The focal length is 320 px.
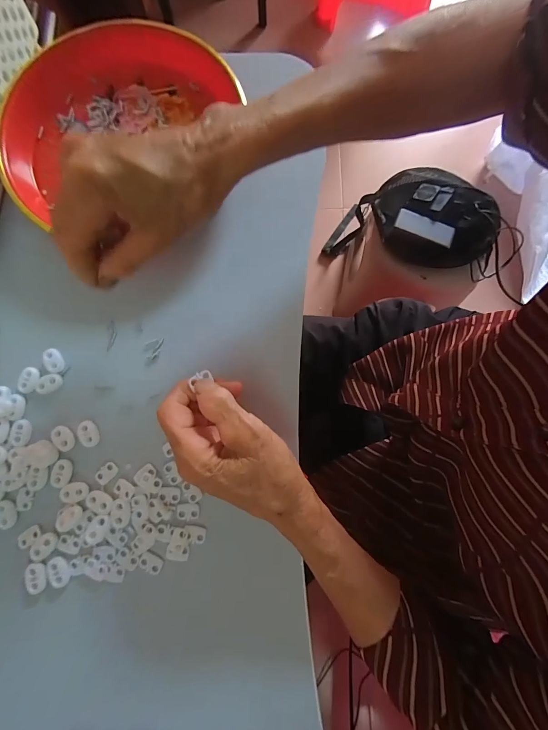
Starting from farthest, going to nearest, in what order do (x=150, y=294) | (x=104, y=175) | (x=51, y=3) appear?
1. (x=51, y=3)
2. (x=150, y=294)
3. (x=104, y=175)

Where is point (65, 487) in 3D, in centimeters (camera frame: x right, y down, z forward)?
(-16.9, 9.9, 26.0)

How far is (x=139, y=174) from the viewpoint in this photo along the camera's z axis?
0.564 ft

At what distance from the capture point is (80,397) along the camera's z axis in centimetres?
27.5

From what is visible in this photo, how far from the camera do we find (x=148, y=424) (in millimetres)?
273

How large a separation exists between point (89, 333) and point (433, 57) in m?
0.317

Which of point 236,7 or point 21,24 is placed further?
point 236,7

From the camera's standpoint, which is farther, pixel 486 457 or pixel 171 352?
pixel 171 352

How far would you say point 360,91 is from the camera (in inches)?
7.65

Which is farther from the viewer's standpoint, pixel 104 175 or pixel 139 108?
pixel 139 108

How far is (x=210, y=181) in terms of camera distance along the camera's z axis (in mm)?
188

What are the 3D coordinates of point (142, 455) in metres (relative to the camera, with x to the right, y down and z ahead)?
(-0.110, 0.076, 0.268)

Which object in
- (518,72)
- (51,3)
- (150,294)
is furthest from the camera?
(51,3)

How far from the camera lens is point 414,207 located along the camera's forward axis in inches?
27.16

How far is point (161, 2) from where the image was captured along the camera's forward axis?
44.46 inches

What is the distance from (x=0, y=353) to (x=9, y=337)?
15 mm

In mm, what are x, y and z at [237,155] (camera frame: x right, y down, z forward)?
(-21, -123, 188)

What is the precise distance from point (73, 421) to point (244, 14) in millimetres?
1730

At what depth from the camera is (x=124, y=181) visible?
0.562ft

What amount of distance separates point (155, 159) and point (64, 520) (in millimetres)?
268

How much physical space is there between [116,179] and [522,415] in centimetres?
28.2

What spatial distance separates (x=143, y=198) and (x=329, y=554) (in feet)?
0.815

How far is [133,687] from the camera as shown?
0.246m
